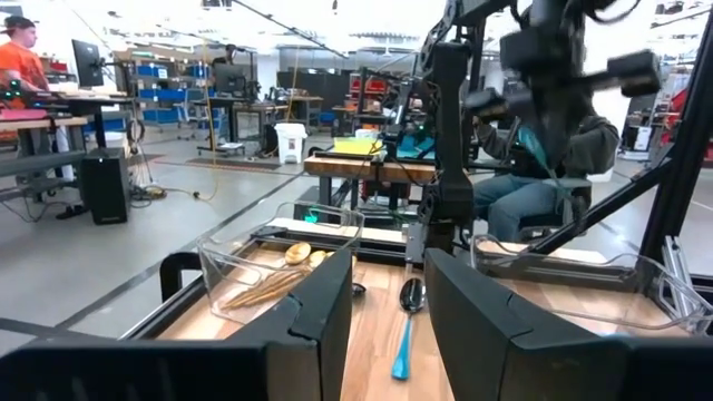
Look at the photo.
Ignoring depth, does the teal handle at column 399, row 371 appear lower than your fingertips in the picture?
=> Yes.
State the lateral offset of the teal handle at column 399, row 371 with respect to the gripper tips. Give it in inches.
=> Looks like 1.5 inches right.
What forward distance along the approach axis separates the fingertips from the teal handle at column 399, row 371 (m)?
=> Approximately 0.234 meters.
